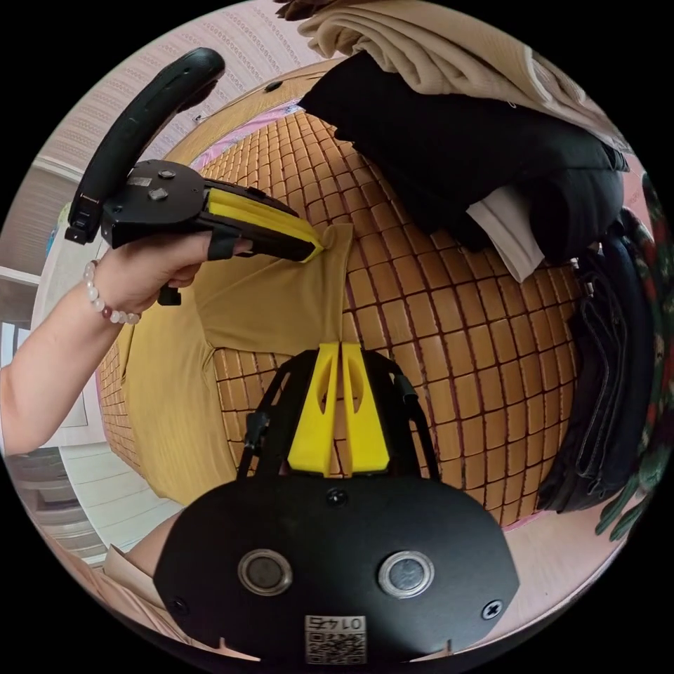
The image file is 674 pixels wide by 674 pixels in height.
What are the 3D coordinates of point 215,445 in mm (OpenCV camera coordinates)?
(-188, 151, 246)

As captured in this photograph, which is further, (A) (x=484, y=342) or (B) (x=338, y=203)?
(B) (x=338, y=203)

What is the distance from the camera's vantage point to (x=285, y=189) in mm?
247

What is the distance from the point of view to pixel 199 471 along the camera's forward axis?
255 mm

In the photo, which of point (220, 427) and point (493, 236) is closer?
point (493, 236)

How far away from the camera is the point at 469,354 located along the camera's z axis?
0.545 ft

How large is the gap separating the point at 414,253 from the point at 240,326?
0.23m

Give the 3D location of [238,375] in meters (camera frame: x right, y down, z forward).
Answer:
(-0.131, 0.038, 0.236)

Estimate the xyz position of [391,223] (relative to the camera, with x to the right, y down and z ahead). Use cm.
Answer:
(6.0, -14.0, 19.5)

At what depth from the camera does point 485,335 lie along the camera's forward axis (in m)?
0.16

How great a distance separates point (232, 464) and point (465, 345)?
0.33 meters

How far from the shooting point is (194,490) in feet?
0.85

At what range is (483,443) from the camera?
155 mm

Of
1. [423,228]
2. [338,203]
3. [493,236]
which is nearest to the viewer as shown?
[493,236]

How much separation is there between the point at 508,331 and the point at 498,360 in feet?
0.11

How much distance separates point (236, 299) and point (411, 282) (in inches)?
8.76

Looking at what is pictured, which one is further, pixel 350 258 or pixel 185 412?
pixel 185 412

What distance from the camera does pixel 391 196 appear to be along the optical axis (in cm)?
19.7

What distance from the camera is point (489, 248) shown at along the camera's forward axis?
16.1 centimetres

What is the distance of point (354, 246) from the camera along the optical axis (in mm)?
206

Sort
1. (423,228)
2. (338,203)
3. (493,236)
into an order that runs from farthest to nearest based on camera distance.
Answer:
(338,203), (423,228), (493,236)

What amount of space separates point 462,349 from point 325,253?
18.1 cm

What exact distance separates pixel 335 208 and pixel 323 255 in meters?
0.07
